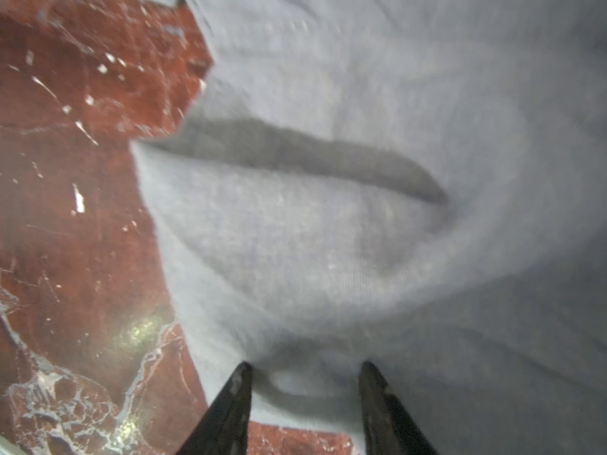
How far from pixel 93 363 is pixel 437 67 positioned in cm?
20.5

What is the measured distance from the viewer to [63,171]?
0.12m

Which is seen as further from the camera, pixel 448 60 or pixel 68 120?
pixel 68 120

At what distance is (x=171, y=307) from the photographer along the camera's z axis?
0.12 m

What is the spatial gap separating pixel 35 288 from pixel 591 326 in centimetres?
24.9

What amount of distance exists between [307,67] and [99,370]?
0.579 feet

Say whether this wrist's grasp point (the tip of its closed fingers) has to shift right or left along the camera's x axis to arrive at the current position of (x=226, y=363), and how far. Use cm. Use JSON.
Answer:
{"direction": "left", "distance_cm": 3.3}

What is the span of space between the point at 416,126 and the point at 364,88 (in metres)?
0.02

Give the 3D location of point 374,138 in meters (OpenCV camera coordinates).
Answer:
(0.023, -0.027, 0.085)

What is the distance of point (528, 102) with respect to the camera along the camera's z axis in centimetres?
7.4

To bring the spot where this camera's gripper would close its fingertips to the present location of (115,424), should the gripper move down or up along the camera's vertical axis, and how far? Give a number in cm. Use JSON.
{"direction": "down", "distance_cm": 5.4}

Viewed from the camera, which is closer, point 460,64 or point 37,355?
point 460,64

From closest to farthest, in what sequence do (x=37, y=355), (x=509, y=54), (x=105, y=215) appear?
(x=509, y=54) < (x=105, y=215) < (x=37, y=355)

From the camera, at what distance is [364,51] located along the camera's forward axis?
0.265 ft

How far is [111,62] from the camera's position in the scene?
0.349ft

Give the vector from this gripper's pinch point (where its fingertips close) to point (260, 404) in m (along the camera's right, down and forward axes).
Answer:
(-0.017, 0.021, 0.017)

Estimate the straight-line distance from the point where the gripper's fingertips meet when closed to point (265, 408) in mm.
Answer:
32

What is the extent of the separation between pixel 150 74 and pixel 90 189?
0.06 meters

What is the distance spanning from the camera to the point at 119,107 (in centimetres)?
10.9

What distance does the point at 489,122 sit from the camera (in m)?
0.08

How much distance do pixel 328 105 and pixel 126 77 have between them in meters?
0.09

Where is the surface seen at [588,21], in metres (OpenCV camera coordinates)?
(0.075, -0.051, 0.068)

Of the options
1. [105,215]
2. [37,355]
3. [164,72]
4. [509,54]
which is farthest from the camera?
[37,355]

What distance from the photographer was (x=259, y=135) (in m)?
0.09

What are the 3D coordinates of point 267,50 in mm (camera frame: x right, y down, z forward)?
(-12, -56, 87)

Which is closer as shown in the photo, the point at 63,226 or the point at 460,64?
the point at 460,64

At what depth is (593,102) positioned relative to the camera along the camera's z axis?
0.231 ft
